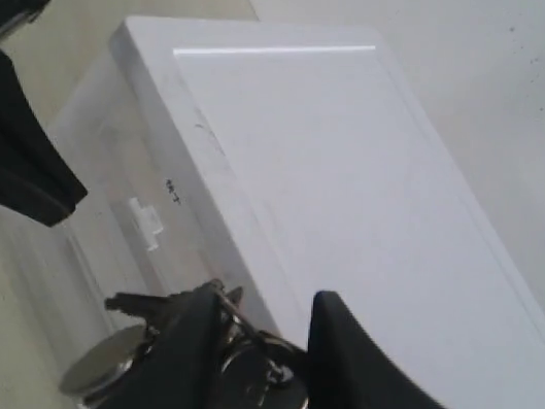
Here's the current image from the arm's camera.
Prompt: Would point [532, 281] be farther from the viewpoint than the keys seen at [257, 386]?
Response: yes

Prompt: What's the distance from my viewpoint to the white cabinet seen at [334, 173]?
Response: approx. 29.2 centimetres

Prompt: Need the closer of point [115, 81] and point [533, 371] to the camera.
Response: point [115, 81]

Prompt: Distance of the keys seen at [257, 386] relative to the white cabinet seen at [334, 173]?
Response: approx. 18.6 centimetres

Prompt: Can you measure point [174, 254] to point [533, 371]?
Response: approx. 24.5 centimetres

